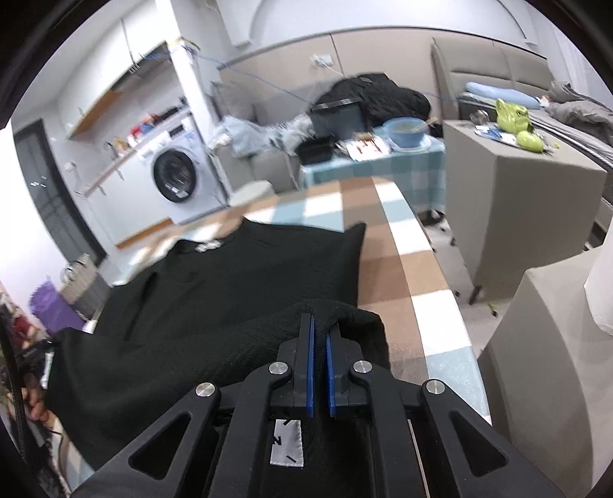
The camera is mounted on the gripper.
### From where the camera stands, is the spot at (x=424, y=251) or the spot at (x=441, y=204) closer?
the spot at (x=424, y=251)

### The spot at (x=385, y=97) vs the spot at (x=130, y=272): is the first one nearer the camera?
no

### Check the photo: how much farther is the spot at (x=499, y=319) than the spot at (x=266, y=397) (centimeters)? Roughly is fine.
roughly 53 cm

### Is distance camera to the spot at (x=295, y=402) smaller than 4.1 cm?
no

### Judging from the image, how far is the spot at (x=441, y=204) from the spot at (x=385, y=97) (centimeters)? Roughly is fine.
roughly 90 cm

